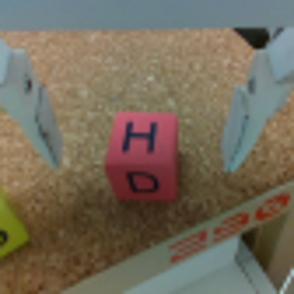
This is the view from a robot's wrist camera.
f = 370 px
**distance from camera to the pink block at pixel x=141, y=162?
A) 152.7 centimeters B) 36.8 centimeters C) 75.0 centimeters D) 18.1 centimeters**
D) 18.1 centimeters

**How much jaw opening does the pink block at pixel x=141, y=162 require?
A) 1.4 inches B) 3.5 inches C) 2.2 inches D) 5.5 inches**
A) 1.4 inches

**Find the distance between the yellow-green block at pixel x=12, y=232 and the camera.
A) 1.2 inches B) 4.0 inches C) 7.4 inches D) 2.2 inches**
C) 7.4 inches

